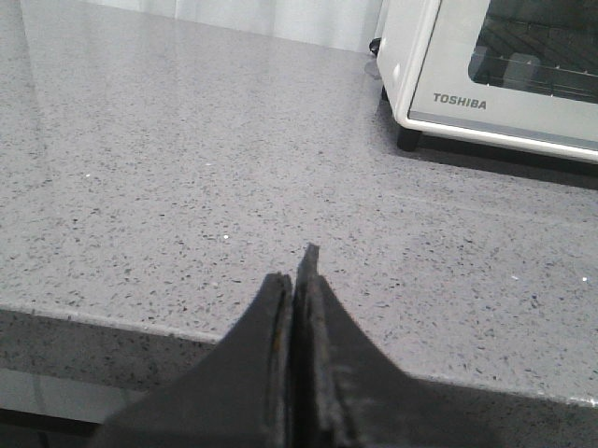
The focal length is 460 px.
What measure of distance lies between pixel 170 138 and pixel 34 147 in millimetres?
87

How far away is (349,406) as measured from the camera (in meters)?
0.062

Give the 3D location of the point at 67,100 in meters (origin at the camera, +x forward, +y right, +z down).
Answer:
(0.374, -0.188, -0.083)

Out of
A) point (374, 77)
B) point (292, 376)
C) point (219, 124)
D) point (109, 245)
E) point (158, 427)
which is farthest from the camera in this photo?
point (374, 77)

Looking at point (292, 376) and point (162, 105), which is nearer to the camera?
point (292, 376)

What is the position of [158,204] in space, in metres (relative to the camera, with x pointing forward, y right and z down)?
(0.260, -0.080, 0.001)

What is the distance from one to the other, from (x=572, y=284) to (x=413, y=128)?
0.157 metres

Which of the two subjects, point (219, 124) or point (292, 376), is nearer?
point (292, 376)

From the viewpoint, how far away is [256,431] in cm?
5.6

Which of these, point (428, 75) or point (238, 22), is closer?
point (428, 75)

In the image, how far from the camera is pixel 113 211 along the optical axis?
24.8 cm

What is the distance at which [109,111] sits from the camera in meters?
0.368

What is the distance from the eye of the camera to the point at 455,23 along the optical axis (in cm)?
32.5

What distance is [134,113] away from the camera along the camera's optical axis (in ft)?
1.219

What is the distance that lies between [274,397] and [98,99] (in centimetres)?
37.5

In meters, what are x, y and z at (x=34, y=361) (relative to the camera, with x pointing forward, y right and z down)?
(0.189, -0.109, 0.065)

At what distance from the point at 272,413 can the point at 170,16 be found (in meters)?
0.768

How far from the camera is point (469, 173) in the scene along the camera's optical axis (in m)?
0.368

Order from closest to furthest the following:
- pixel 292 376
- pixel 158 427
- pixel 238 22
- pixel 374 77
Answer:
pixel 158 427 → pixel 292 376 → pixel 374 77 → pixel 238 22

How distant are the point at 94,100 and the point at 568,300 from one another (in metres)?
0.367

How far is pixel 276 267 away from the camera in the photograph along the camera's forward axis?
0.228 metres

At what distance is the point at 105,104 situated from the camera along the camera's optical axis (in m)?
0.380

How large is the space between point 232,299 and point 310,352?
0.122m
